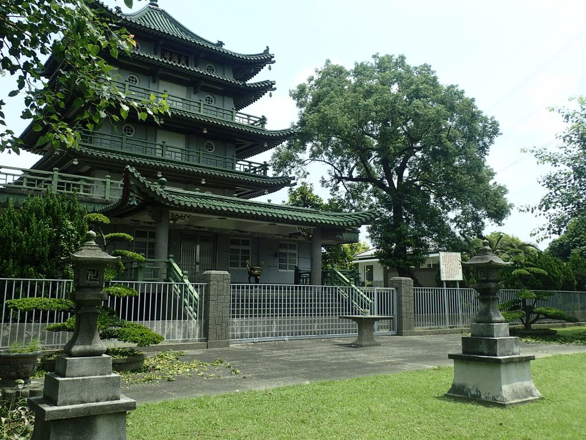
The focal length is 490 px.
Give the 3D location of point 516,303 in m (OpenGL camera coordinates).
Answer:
(7.91, -2.96, -17.21)

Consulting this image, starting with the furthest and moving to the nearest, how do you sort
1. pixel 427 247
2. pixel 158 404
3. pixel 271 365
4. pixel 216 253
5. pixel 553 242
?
1. pixel 553 242
2. pixel 427 247
3. pixel 216 253
4. pixel 271 365
5. pixel 158 404

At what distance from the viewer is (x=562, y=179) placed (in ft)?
56.0

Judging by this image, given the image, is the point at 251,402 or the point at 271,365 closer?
the point at 251,402

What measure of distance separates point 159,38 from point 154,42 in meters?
0.49

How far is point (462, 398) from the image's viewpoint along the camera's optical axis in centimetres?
645

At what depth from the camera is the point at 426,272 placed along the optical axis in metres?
33.1

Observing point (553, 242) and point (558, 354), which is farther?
point (553, 242)

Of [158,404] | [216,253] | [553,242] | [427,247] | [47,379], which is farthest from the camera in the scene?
[553,242]

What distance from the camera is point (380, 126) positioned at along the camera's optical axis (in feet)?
84.0

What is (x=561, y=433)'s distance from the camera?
16.2ft

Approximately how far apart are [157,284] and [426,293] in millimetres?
9507

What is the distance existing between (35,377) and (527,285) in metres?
23.2

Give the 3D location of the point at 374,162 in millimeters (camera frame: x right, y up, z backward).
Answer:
(4709, 3331, -28065)

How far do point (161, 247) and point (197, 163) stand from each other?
8314 millimetres

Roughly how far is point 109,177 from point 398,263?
1467 cm

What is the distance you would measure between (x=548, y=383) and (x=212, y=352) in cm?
703

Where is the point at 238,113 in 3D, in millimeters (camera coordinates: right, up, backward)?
(-2765, 5400, -24639)

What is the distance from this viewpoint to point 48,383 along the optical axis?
4.11 meters

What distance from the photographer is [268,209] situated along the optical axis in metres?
17.4

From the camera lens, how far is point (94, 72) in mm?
6053

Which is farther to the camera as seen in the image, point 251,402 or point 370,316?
point 370,316

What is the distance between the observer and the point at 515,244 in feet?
110
